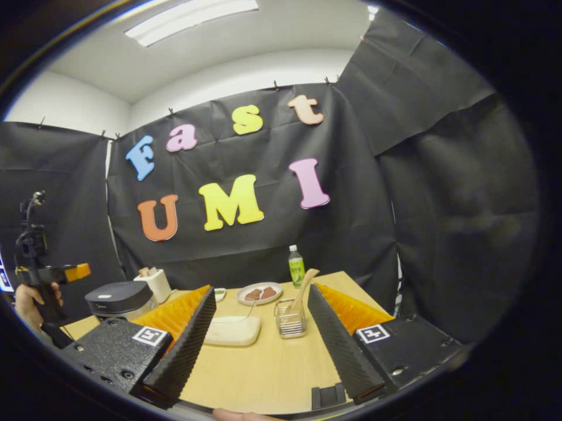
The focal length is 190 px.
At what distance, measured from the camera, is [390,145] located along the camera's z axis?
0.840m

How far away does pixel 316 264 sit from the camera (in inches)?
40.26

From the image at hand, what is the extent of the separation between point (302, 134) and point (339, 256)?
33.40 inches

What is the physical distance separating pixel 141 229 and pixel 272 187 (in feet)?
2.920

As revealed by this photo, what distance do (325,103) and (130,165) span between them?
1470 mm

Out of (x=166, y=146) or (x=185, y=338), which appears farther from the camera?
(x=166, y=146)

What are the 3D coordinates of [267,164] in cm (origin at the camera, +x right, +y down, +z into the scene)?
(-7.1, -30.4, 106.7)

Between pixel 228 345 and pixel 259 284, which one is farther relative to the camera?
pixel 259 284

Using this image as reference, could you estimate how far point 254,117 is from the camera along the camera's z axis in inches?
42.85

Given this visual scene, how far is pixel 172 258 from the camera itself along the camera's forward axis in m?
0.975

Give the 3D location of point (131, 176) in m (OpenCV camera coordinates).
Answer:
(-1.049, -0.284, 1.022)

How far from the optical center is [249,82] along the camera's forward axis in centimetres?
124.5

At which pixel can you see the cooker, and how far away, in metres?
(119,297), 0.318 metres

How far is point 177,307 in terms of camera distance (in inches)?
3.91

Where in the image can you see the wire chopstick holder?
(291, 324)

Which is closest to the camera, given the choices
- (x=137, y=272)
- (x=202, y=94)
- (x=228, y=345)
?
(x=228, y=345)

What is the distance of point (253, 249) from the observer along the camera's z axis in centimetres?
100.7

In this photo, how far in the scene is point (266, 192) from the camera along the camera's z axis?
1.051 meters

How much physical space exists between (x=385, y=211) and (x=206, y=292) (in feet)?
3.586
